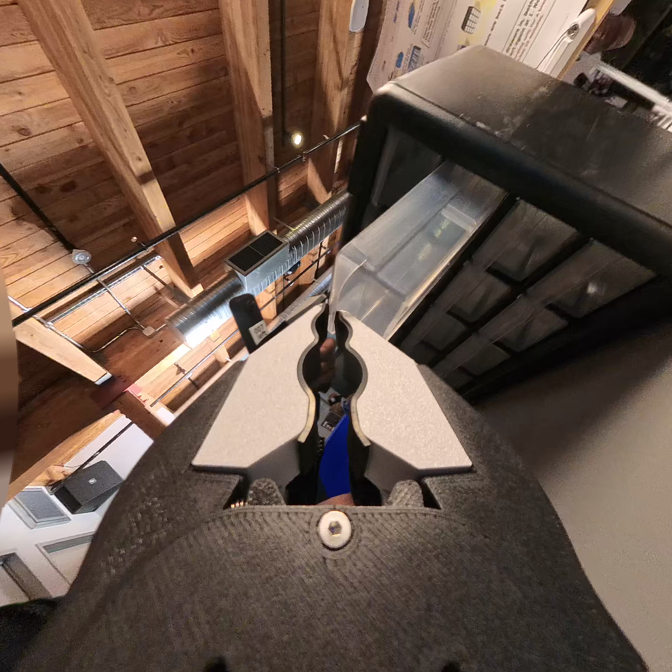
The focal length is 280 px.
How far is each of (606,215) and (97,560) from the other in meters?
0.227

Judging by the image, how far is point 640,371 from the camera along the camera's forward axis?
0.154 meters

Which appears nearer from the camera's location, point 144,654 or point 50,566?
point 144,654

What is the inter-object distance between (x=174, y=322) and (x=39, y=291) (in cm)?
96.2

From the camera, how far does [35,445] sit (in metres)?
2.593

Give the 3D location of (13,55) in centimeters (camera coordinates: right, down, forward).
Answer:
(-169.6, -147.3, 148.2)

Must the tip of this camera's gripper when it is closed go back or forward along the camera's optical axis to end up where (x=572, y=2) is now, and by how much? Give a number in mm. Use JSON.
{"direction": "forward", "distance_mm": 174}

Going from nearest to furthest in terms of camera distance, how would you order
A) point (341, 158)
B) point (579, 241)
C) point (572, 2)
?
point (579, 241)
point (572, 2)
point (341, 158)

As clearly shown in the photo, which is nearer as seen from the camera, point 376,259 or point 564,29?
point 376,259

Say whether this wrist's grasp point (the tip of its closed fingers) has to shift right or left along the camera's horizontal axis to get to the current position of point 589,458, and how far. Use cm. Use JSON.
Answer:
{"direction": "right", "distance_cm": 13.3}

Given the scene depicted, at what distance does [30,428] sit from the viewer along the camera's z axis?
264.6cm

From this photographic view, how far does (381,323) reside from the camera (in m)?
0.159

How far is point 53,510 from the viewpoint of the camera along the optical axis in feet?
9.662

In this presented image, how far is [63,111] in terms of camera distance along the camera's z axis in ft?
5.780

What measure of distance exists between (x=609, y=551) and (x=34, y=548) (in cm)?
395.2

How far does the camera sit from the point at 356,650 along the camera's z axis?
3.8 centimetres

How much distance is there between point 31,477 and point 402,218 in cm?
399.1

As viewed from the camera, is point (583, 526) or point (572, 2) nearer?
point (583, 526)

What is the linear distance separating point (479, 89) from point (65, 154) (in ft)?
9.074

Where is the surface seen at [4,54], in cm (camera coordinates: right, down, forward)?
(-171.4, -145.2, 145.6)

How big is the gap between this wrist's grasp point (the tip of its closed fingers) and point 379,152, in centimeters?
12.1

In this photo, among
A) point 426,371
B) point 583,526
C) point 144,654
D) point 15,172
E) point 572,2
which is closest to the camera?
point 144,654

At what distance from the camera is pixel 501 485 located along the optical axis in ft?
0.204

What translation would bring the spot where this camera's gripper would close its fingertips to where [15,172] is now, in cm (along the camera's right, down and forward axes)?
(-198.7, -99.8, 159.6)

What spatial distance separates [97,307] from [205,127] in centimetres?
197.8

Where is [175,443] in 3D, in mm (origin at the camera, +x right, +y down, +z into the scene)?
(-39, 26, 68)

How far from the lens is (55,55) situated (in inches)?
59.72
